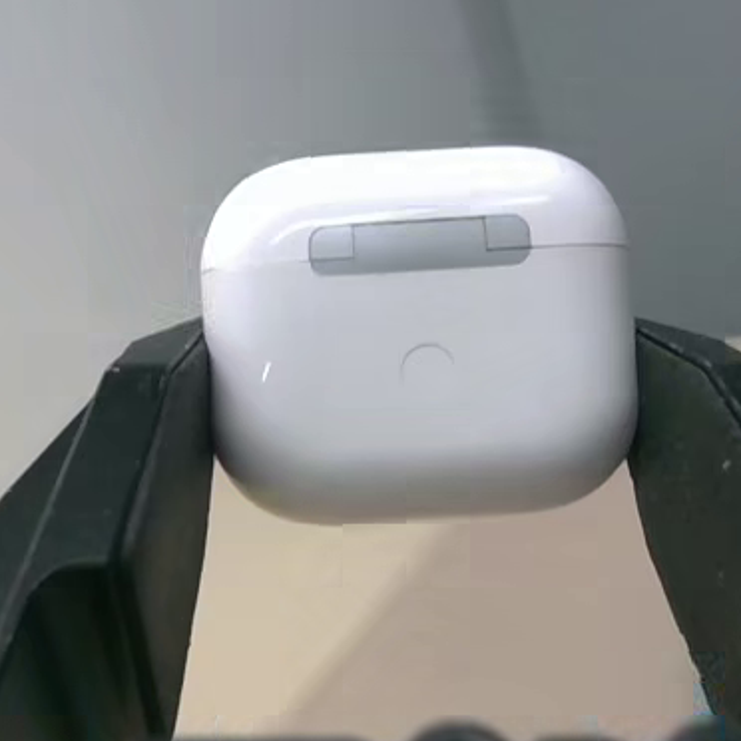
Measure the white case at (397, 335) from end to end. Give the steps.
Physical size ≈ 4.7 cm
Edge pixels: (209, 348), (630, 319)
Size in pixels = √((630 - 209)² + (348 - 319)²) = 422 px
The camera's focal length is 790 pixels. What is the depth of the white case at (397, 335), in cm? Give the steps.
Distance from the camera = focal length · physical size / size in pixels = 790 · 4.7 / 422 = 8.8 cm
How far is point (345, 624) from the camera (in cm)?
40.1
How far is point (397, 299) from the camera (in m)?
0.086
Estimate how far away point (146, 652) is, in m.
0.064
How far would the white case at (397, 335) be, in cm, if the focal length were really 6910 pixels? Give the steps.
Distance from the camera = focal length · physical size / size in pixels = 6910 · 4.7 / 422 = 77.0 cm
